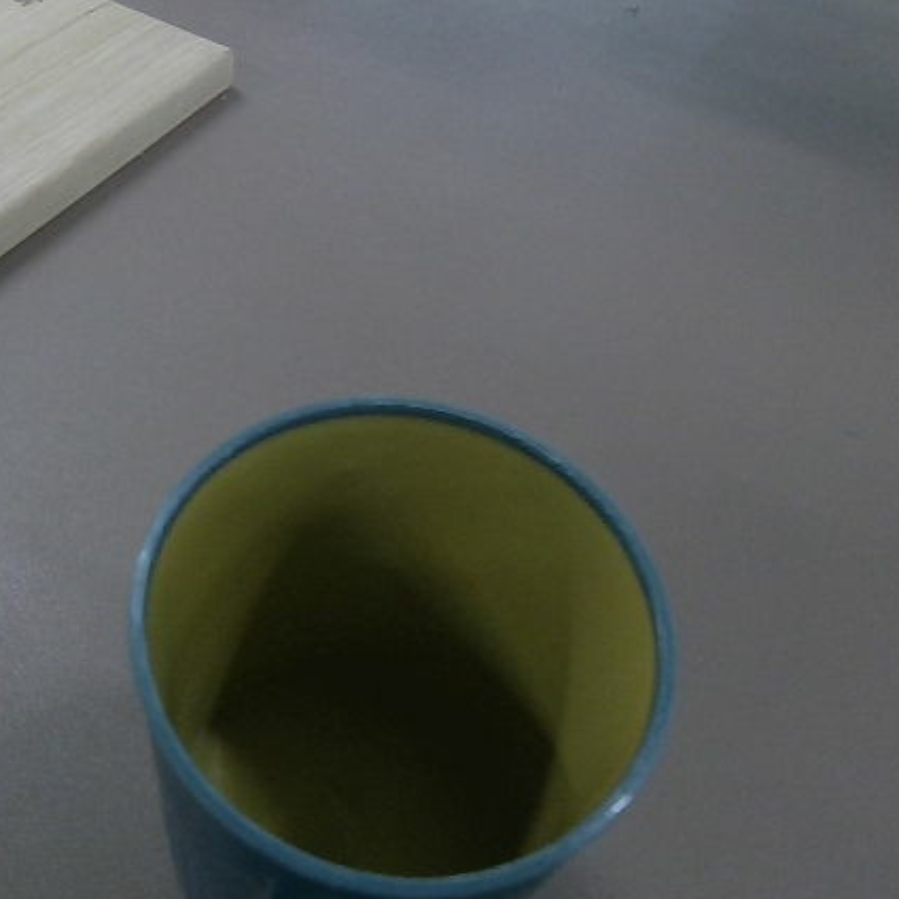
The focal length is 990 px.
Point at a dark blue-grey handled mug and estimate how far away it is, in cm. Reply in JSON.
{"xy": [401, 624], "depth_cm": 21.5}
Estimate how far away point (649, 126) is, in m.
0.421
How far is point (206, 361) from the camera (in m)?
0.309
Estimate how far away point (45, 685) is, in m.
0.235
